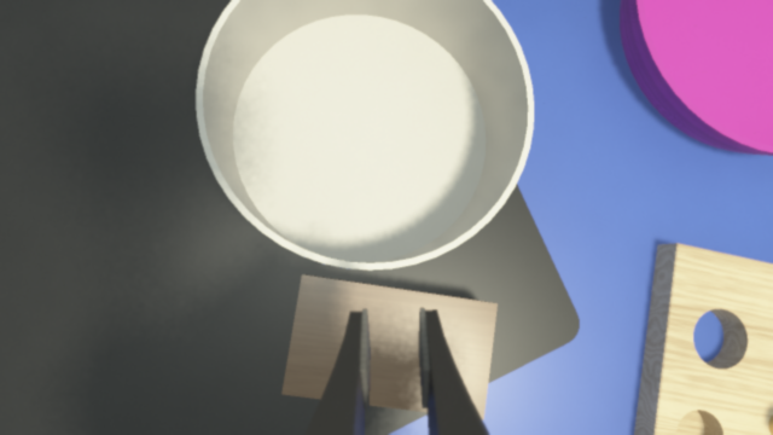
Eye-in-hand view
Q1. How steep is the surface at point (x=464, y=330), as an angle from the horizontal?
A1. 0 deg

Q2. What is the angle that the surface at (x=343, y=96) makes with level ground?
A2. 0 deg

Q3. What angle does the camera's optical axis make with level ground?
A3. 81 deg

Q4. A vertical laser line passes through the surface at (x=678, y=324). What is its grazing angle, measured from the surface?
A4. 90 deg

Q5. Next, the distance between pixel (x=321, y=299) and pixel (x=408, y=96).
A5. 9.9 centimeters

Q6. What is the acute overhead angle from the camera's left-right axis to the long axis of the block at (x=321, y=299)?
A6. 8 deg

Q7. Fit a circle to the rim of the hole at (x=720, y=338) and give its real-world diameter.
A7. 2.6 centimeters

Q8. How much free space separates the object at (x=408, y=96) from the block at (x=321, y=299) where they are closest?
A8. 0.5 centimeters

